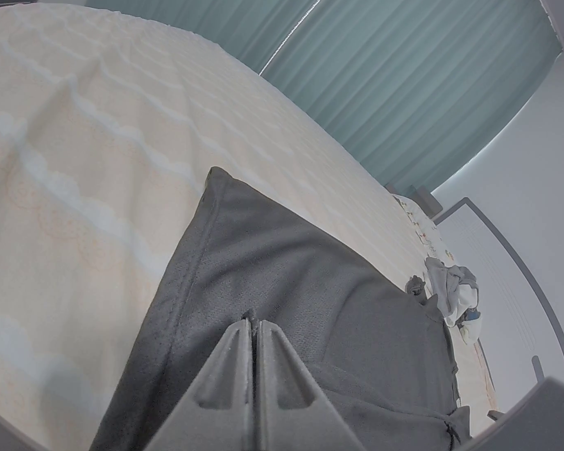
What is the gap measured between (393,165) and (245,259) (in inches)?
71.81

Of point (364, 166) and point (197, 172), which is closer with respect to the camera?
point (197, 172)

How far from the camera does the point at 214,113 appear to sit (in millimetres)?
269

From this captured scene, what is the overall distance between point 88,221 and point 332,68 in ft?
5.116

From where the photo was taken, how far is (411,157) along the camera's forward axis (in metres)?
1.567

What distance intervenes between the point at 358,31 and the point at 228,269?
5.278ft

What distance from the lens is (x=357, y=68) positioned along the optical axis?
1171 mm

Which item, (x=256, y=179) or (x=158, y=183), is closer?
(x=158, y=183)

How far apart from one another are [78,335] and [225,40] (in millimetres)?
1614

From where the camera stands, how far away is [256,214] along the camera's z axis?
0.181 m

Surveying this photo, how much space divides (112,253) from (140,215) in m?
0.032

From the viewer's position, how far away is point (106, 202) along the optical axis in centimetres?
9.9

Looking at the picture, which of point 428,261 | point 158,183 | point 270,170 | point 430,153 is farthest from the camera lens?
point 430,153

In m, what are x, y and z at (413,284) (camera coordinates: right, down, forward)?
(0.289, 0.127, 0.425)

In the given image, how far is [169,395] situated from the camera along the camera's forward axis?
0.068 metres

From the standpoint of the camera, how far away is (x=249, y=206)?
17.9cm

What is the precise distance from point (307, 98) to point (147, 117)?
1423mm

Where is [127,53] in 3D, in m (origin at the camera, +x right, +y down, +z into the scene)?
(-0.230, -0.269, 0.215)

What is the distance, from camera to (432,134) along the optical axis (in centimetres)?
141.4

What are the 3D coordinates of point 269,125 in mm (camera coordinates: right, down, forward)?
(-21, -203, 407)

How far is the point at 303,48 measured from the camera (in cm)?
110.1

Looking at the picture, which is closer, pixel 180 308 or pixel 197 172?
pixel 180 308

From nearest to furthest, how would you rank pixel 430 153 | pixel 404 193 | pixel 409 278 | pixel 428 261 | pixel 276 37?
pixel 409 278
pixel 428 261
pixel 276 37
pixel 430 153
pixel 404 193
